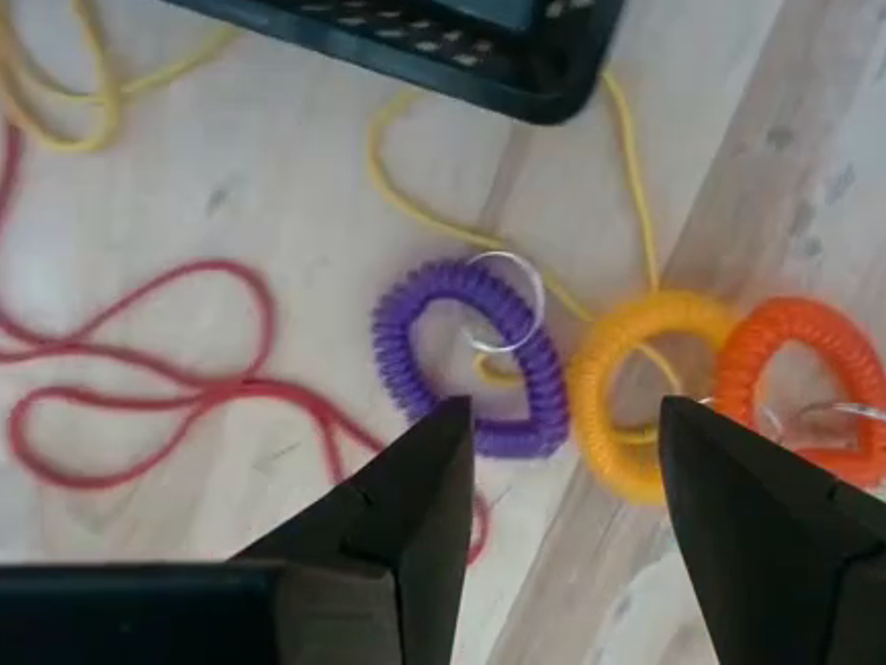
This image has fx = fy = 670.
Suppose I flip the picture like a mirror. Where does the orange coil at (803,387) land relative to the purple coil at (469,359): right or left?
Answer:
Left
If the purple coil at (469,359) were moved slightly rightward in the frame, would it get farther from the orange coil at (803,387) in the image?
Answer:
No
